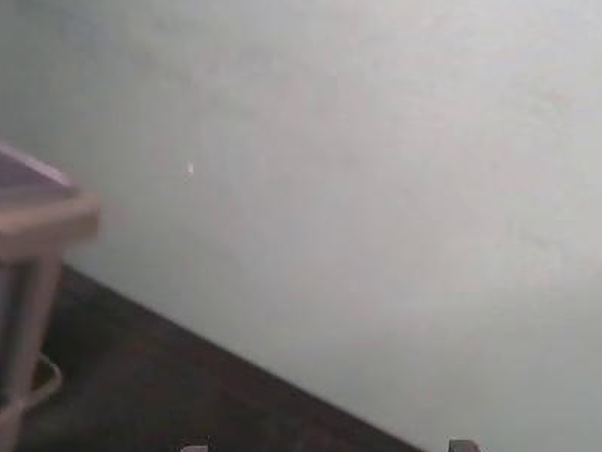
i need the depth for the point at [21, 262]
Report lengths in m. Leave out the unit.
0.194

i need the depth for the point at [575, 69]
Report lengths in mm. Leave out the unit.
641

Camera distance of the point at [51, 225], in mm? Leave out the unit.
190

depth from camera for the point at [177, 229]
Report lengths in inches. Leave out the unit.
31.8

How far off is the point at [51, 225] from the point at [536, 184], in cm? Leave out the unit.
59.7

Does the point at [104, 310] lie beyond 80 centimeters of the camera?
No.

